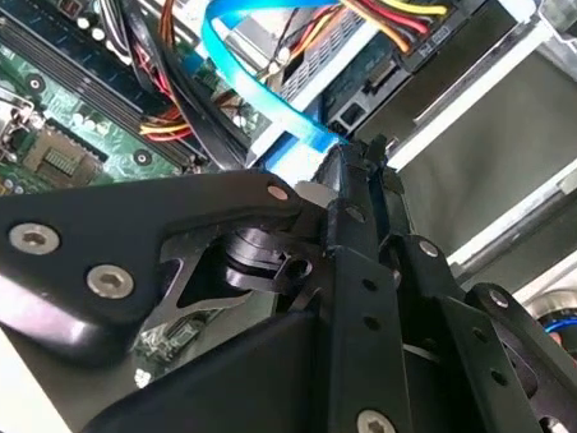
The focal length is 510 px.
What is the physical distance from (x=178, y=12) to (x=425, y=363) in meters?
0.236

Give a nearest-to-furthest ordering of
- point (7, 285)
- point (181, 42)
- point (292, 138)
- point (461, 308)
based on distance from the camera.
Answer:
point (7, 285) → point (461, 308) → point (292, 138) → point (181, 42)

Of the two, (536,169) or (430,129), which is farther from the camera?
(536,169)

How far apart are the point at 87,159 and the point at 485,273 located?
0.868 feet

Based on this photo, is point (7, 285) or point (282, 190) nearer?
point (7, 285)

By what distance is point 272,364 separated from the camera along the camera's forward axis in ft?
0.244

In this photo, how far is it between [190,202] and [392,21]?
95 millimetres

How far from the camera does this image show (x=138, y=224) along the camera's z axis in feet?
0.274

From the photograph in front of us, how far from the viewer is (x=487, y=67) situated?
0.160m

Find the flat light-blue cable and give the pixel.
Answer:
(262, 91)

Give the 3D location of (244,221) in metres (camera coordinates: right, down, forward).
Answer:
(-0.009, 0.001, 0.102)

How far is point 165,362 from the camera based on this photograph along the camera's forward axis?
0.447m

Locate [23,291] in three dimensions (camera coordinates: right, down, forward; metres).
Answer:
(-0.033, 0.009, 0.065)

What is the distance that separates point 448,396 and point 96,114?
0.975 ft

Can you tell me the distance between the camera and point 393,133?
17.5cm

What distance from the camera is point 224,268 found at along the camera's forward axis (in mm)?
108

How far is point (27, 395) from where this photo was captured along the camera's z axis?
0.218ft

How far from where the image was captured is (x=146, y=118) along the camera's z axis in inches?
10.13
